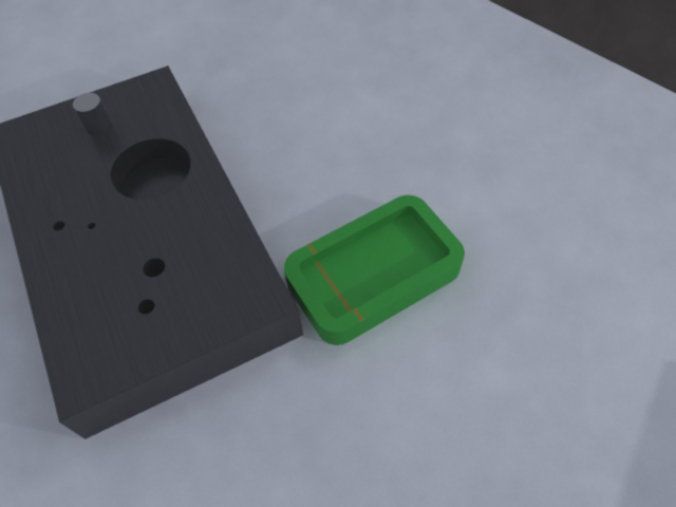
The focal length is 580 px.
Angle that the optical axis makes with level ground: 58 deg
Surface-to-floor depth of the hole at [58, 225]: 4mm
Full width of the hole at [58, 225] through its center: 6mm
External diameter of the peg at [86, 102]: 14mm
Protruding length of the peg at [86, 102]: 18mm
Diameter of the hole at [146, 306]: 8mm
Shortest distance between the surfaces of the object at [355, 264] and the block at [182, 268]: 4mm
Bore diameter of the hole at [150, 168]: 43mm
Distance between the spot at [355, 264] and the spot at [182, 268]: 87mm
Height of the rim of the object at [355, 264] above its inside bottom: 8mm
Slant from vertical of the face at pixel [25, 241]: 90 deg
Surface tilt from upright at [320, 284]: 90 deg
